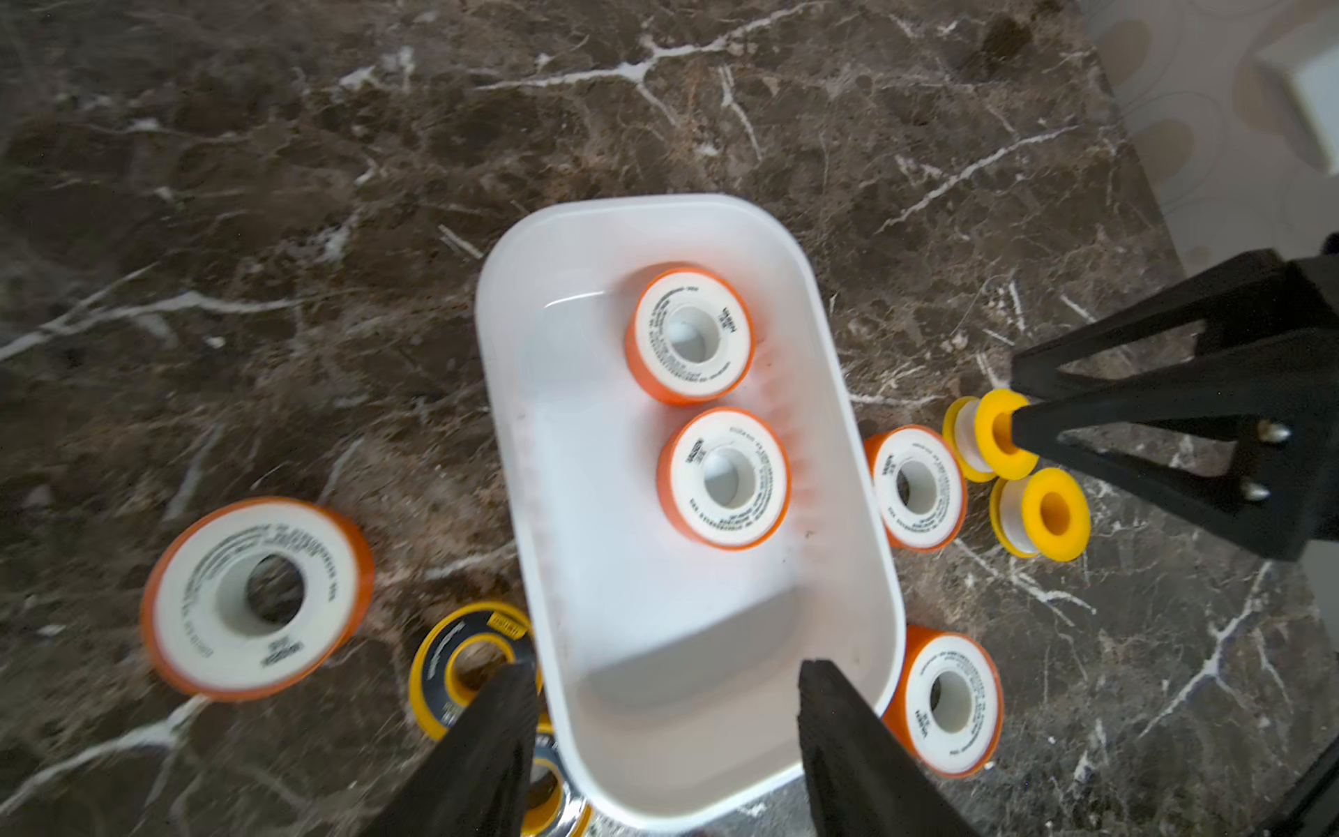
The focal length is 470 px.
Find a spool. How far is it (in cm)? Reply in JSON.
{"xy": [230, 655], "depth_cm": 18.2}
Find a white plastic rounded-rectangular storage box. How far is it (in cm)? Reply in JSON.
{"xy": [676, 629], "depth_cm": 25.3}
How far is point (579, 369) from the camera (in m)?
0.26
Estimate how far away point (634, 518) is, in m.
0.26
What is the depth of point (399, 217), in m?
0.25
